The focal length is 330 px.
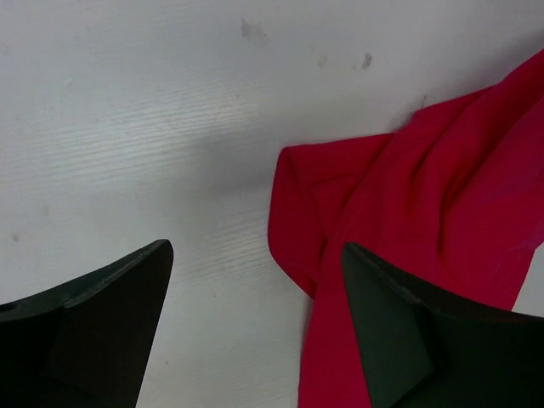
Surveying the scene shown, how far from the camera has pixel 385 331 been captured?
96 mm

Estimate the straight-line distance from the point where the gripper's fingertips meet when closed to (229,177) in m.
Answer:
0.12

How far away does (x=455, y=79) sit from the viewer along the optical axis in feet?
0.91

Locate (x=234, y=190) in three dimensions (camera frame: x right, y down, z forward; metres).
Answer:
(-0.027, -0.015, 0.264)

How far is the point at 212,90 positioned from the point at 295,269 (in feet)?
0.51

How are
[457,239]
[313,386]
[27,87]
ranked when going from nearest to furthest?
[27,87]
[457,239]
[313,386]

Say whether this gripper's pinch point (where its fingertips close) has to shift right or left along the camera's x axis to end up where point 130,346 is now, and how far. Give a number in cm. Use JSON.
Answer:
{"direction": "left", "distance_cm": 4.0}

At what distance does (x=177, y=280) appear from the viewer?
270 millimetres

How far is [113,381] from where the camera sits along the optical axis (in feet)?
0.32

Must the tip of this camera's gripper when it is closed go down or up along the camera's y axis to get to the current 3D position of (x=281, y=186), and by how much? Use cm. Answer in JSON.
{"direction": "up", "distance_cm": 3.5}

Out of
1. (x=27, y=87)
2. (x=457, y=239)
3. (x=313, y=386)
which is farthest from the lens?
(x=313, y=386)

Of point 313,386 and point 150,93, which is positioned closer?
point 150,93

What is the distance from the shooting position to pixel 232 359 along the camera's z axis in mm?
293

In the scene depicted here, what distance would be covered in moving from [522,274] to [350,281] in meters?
0.27

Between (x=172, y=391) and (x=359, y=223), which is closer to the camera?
(x=359, y=223)

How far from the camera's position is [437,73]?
0.898ft

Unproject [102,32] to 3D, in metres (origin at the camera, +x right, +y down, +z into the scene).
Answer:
(-0.115, -0.122, 0.227)

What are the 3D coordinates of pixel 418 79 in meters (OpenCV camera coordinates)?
(0.124, -0.107, 0.272)

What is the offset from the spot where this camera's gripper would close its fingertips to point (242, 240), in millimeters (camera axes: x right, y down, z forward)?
(-16, 8, 123)

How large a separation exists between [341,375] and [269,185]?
192 mm

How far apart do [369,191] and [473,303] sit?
0.622ft

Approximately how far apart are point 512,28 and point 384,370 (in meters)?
0.32

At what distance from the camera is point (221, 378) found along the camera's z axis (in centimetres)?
29.5

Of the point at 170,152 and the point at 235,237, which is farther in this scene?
the point at 235,237

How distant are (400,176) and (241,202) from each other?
0.414 feet

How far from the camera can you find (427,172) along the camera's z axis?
0.25 meters

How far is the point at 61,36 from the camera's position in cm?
22.3
